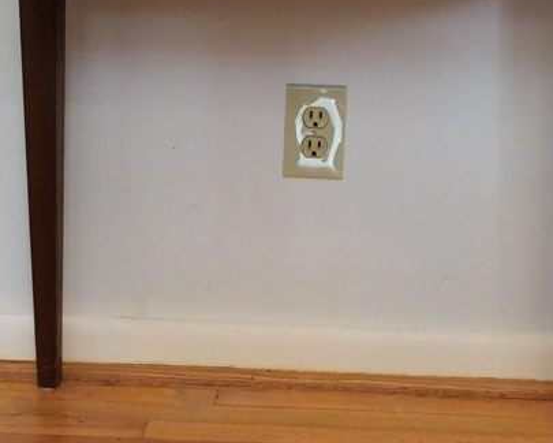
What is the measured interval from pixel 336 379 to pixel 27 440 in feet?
1.41

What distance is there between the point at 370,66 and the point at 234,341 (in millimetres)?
450

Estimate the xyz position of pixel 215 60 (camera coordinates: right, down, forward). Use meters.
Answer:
(-0.09, -0.23, 1.20)

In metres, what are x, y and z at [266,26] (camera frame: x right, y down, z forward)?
(-0.01, -0.27, 1.18)

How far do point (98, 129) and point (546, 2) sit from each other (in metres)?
0.65

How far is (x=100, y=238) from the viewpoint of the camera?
50.5 inches

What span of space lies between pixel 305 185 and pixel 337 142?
0.26 feet

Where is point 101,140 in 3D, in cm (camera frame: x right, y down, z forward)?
(-25, -12, 124)

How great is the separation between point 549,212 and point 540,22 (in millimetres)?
269

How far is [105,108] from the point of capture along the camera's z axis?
4.03 ft

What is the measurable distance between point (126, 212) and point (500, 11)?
0.60m

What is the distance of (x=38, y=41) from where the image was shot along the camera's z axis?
1116 mm

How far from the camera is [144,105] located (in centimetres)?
123

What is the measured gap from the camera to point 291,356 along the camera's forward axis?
1289 mm

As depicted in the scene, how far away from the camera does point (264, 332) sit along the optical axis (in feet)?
4.23

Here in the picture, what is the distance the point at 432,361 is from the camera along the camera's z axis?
1.27 metres

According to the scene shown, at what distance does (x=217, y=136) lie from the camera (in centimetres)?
123

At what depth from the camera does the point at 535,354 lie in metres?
1.25
